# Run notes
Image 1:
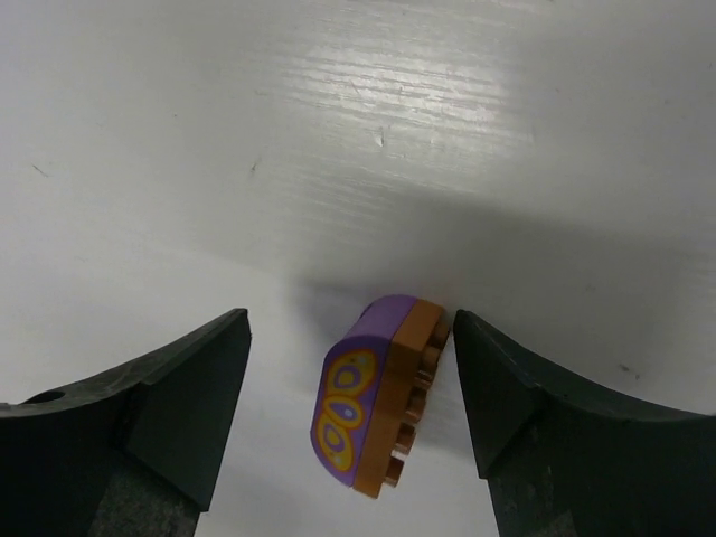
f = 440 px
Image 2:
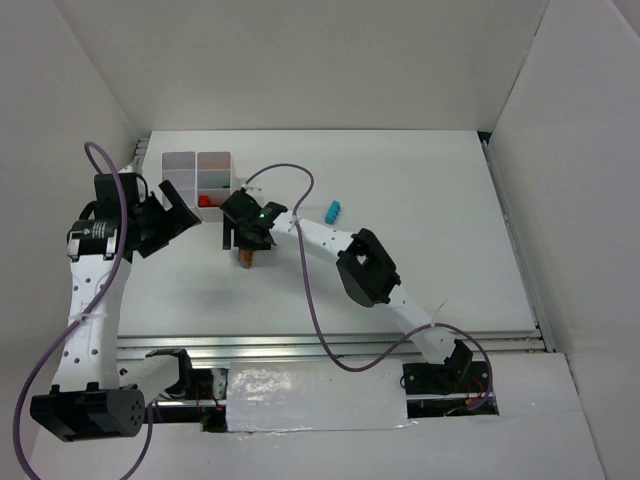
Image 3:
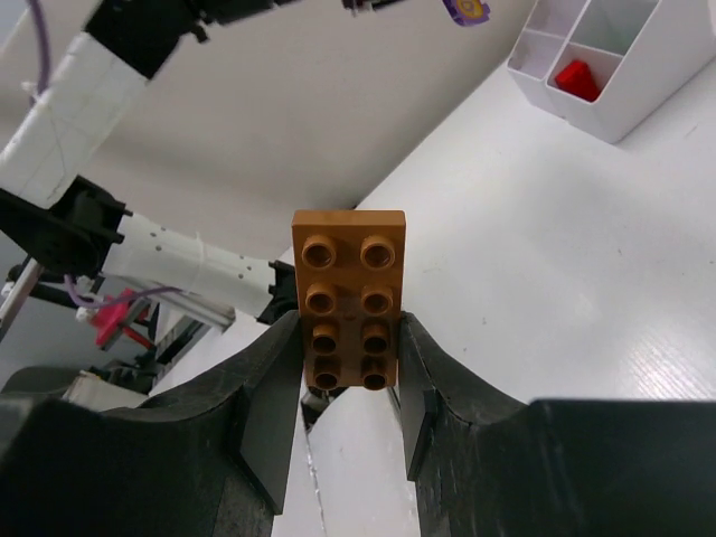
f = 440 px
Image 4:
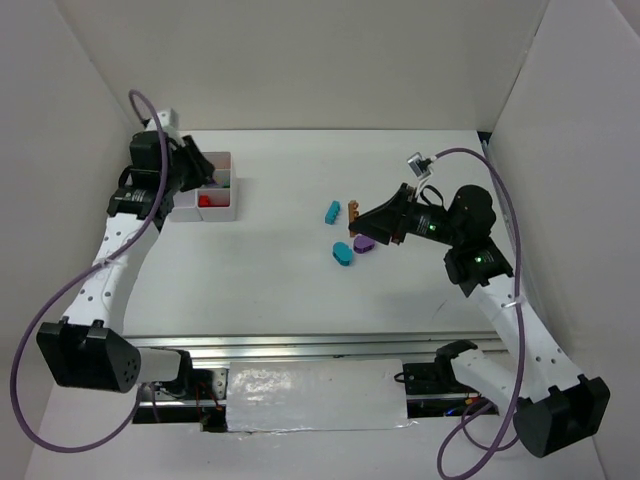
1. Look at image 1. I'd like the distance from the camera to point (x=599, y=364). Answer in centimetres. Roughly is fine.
14 cm
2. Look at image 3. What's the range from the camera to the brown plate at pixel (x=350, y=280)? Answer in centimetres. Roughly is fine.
13 cm
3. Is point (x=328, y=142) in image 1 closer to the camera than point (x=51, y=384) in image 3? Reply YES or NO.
YES
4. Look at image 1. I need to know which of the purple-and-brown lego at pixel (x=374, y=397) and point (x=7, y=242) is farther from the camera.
Point (x=7, y=242)
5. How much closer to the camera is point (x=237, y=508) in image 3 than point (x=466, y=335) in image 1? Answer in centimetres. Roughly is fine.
6 cm
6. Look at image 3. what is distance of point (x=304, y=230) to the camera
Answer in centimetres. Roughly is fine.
12 cm
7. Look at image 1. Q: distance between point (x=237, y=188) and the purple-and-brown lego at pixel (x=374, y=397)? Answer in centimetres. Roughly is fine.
9 cm
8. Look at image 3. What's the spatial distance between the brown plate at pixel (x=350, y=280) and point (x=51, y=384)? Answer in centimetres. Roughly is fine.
285 cm
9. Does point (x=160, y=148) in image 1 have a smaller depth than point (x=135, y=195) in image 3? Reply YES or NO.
YES
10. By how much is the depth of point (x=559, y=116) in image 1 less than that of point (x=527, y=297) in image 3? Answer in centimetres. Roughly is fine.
37 cm
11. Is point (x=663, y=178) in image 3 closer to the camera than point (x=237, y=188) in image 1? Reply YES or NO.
NO
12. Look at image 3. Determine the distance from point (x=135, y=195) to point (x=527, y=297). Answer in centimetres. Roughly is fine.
66 cm
